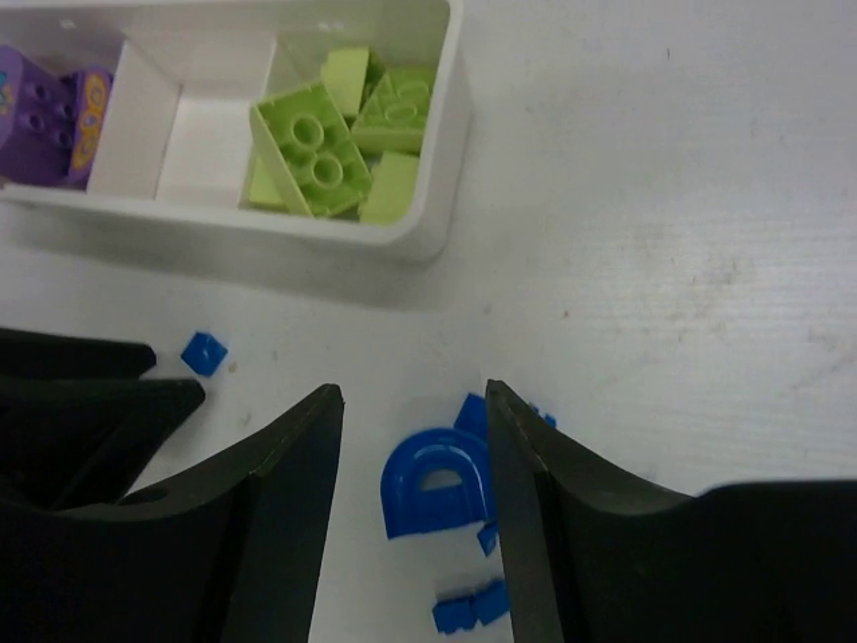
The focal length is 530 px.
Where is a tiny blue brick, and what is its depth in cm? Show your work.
Position in the image: (204, 354)
Edge pixels: (192, 370), (214, 338)
Size in the image = √((214 - 192)² + (370 - 338)²) = 39 px
Real size ≈ 1.9 cm
Distance from the camera = focal length × real size / size in the image = 530 × 1.9 / 39 = 25.8 cm
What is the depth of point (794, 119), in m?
0.200
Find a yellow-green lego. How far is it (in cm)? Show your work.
Position in the image: (304, 146)
Edge pixels: (280, 96), (338, 212)
Size in the image = √((338 - 280)² + (212 - 96)²) = 130 px
Real size ≈ 4.7 cm
Distance from the camera = focal length × real size / size in the image = 530 × 4.7 / 130 = 19.2 cm
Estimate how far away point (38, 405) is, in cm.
17.2
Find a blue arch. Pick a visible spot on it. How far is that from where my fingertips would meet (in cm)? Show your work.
Where the fingertips would meet: at (412, 393), depth ≈ 14.9 cm
Blue arch: at (415, 509), depth ≈ 20.7 cm
Forward = object depth - fingertip depth = 20.7 - 14.9 = 5.8 cm
Right of the fingertips ≈ -0.1 cm
Down from the fingertips ≈ 5.3 cm
Straight-line distance = √(forward² + right² + down²) = √(5.8² + (-0.1)² + 5.3²) = 7.9 cm
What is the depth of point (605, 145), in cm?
22.0
